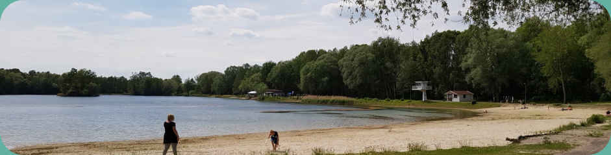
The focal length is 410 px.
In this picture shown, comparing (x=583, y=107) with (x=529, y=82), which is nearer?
(x=583, y=107)

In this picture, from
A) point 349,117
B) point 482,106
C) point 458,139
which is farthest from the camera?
point 482,106

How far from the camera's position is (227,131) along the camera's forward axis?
30234 mm

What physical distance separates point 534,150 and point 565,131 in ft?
24.8

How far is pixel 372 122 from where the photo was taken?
38250 millimetres

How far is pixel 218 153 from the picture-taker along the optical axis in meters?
16.8

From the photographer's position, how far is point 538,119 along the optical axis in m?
32.7

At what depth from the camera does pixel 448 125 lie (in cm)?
3012

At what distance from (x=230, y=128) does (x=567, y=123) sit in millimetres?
23804

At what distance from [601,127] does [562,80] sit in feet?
151

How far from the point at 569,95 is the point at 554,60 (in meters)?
7.66

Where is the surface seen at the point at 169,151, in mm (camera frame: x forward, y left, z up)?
(16719, 5548, -3026)

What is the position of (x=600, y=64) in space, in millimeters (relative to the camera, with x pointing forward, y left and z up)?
(42281, -30544, 1343)

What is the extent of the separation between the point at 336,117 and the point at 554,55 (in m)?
37.3

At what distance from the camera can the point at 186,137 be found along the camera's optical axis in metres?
25.4

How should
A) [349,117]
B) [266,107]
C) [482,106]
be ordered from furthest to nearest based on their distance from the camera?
1. [266,107]
2. [482,106]
3. [349,117]

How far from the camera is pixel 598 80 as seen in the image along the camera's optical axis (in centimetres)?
5722

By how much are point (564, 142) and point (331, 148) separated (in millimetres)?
8429

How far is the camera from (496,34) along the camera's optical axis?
68688 mm

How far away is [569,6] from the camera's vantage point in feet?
40.4

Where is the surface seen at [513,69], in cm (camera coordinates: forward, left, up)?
(6788, -3449, 140)

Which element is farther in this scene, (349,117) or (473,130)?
(349,117)

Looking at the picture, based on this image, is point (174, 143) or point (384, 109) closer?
point (174, 143)
